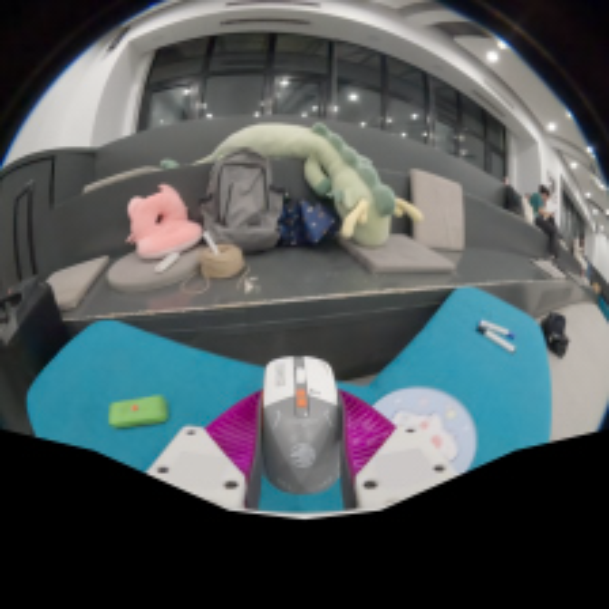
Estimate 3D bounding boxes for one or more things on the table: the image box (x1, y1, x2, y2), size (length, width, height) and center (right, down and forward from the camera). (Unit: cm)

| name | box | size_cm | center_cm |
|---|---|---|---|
| green rectangular case | [109, 394, 169, 427] | [12.2, 4.4, 2.4] | [-26.3, 17.2, 27.1] |

